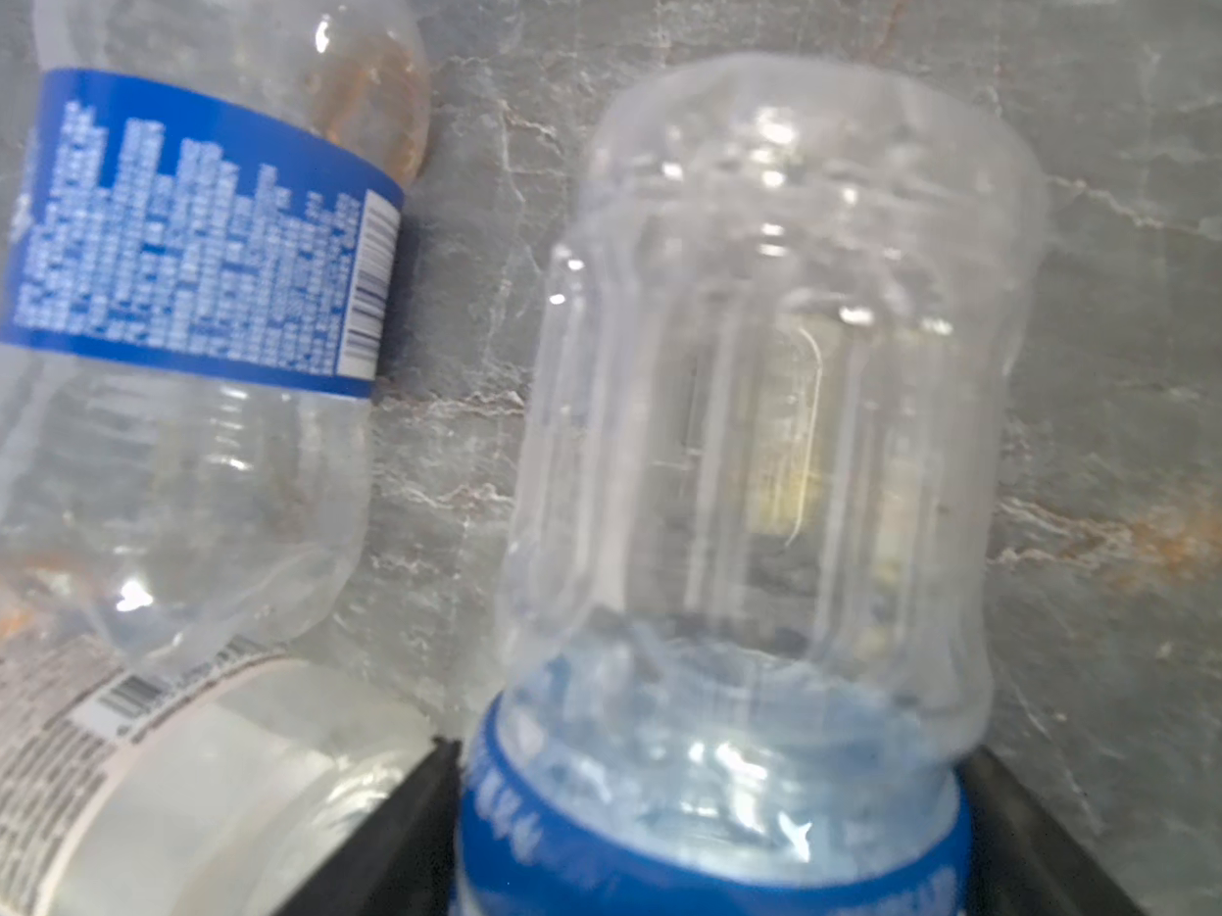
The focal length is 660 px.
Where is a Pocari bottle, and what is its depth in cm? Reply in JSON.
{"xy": [712, 841], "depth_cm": 6.3}
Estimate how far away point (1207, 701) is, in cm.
10.1
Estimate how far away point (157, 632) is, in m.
0.105
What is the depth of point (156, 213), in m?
0.102
